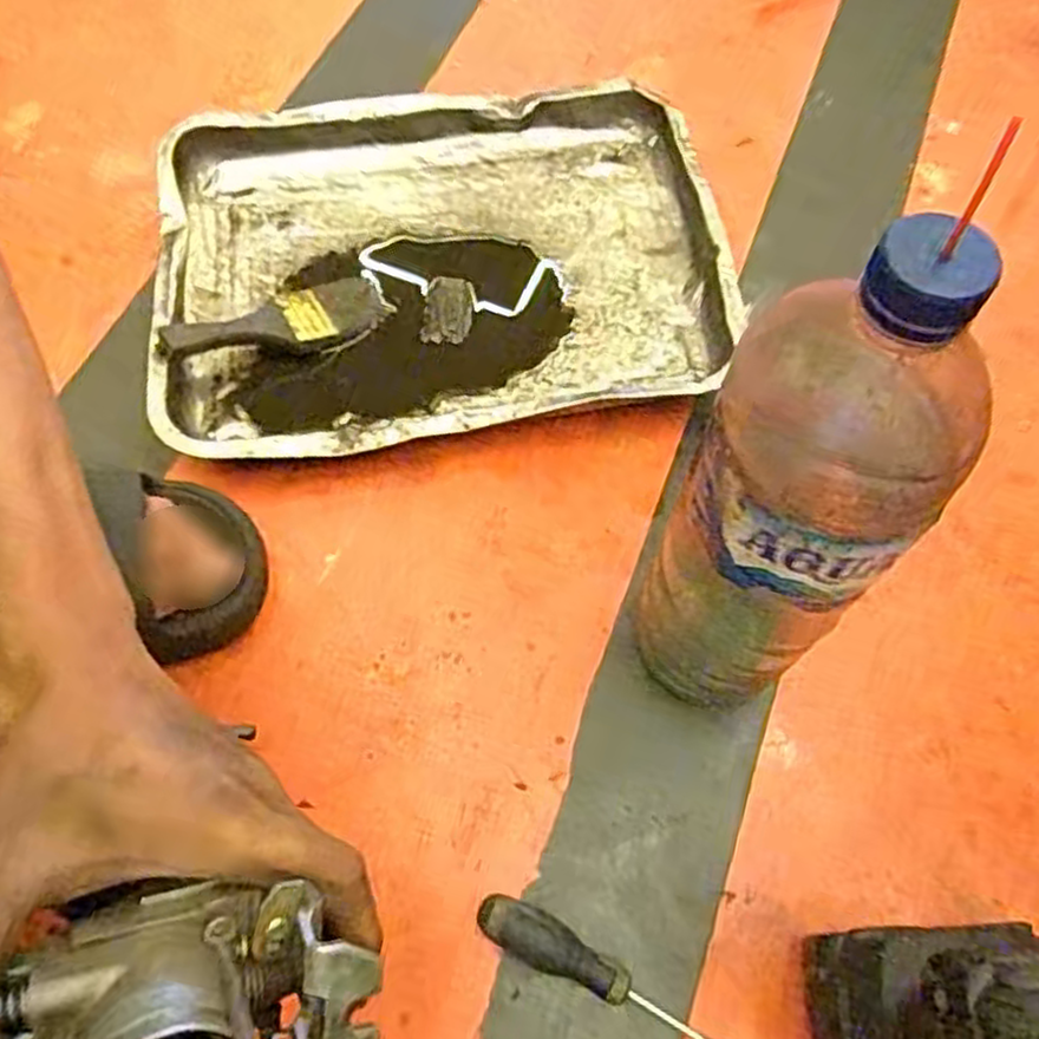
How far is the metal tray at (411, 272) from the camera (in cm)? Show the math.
Opposite edges: (150, 313), (732, 253)
Actual size ~ 41.5 cm
Size in pixels = sqrt((732 - 150)**2 + (313 - 253)**2) = 585 px
Focal length ~ 860 px
Distance from the camera = focal length * actual size / size in pixels = 860 * 41.5 / 585 = 61.0 cm
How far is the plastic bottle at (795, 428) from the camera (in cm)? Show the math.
Opposite edges: (938, 213), (729, 705)
Actual size ~ 22.5 cm
Size in pixels = sqrt((938 - 729)**2 + (705 - 213)**2) = 535 px
Distance from the camera = focal length * actual size / size in pixels = 860 * 22.5 / 535 = 36.2 cm
